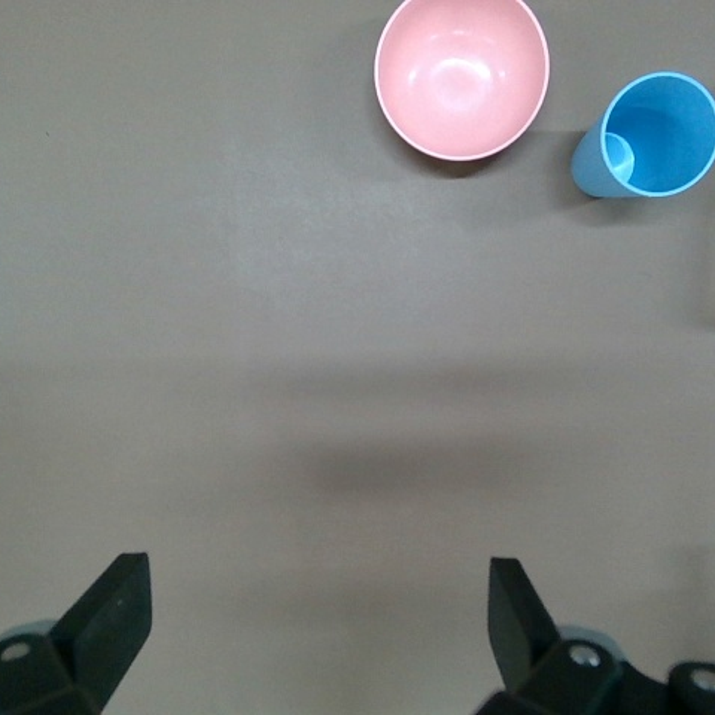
Query: To point my fingers straight at the bowl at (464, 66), up or down in my image?
Result: Up, as the camera sees it.
Query: Project the fingertip-to-bowl vector onto the approach axis: how long is it?
Result: Looks like 345 mm.
Query: Please report the left/right offset of the bowl from the gripper.
Result: I'd say 98 mm to the right.
